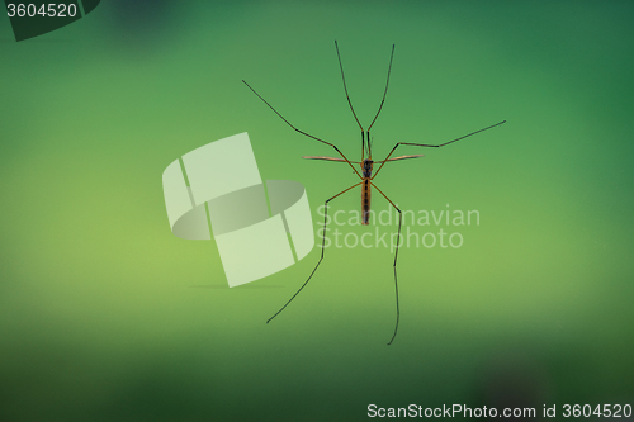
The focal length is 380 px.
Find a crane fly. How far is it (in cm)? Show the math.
Pixel: (364, 175)
Edges: (336, 43), (389, 342)
Size in pixels = √((389 − 336)² + (342 − 43)²) = 304 px
True size ≈ 6.8 cm
Depth = focal length × true size / size in pixels = 380 × 6.8 / 304 = 8.5 cm
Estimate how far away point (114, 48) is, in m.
0.088
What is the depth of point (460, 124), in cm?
8.9
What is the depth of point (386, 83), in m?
0.089
